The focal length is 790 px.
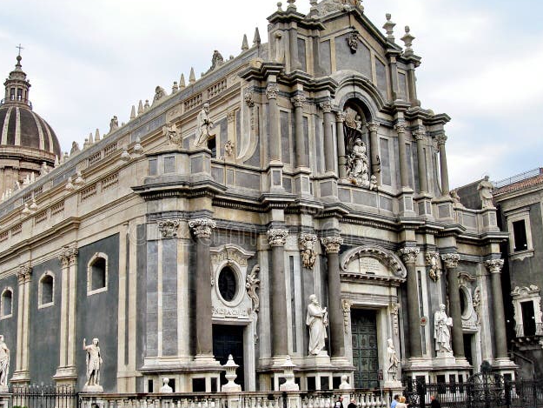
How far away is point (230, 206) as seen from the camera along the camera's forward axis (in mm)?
31311

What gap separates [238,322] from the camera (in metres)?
30.6

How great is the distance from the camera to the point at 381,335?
118 feet

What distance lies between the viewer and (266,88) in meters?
33.5

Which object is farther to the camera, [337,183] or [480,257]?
[480,257]

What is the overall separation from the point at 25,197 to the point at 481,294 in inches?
1229

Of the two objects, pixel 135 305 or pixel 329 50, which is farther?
pixel 329 50

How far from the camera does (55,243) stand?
36.4 m

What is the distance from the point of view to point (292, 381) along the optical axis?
2839 centimetres

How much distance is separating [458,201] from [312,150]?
10.3 meters

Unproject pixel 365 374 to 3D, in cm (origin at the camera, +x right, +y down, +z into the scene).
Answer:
(417, 757, 3510)

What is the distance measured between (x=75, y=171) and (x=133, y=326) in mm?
20015

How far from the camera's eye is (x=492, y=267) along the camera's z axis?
134 feet

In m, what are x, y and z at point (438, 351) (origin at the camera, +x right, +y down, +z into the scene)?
(7.61, 6.69, 36.08)

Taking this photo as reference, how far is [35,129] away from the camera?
74946 mm

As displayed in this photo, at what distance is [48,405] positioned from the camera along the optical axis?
33148mm

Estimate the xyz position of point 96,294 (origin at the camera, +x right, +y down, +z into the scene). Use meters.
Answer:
(-7.25, 3.73, 32.50)

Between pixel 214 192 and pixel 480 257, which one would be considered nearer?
pixel 214 192

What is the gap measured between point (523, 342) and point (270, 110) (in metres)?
19.2

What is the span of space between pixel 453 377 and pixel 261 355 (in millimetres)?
10144

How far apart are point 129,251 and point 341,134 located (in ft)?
37.2
